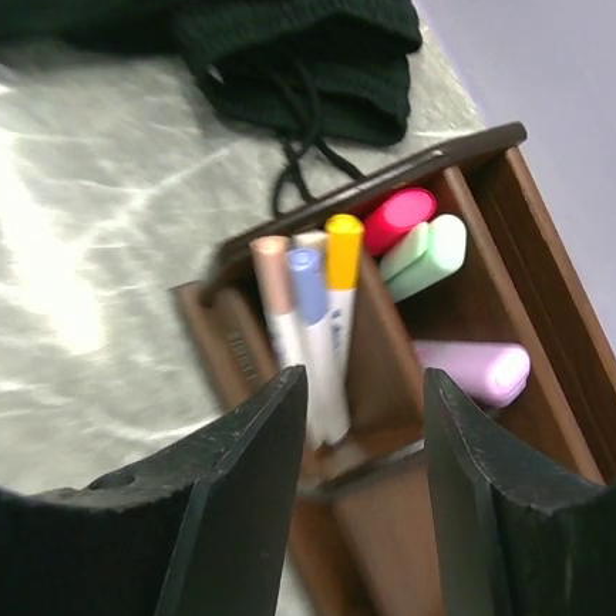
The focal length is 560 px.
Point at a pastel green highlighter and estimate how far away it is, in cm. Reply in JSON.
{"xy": [414, 268], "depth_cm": 22.2}
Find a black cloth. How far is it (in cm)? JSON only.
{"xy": [255, 36], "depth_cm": 29.7}
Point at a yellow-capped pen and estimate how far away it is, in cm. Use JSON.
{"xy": [344, 229], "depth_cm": 21.3}
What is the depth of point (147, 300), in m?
0.290
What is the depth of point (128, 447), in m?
0.270
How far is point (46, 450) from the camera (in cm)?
25.5
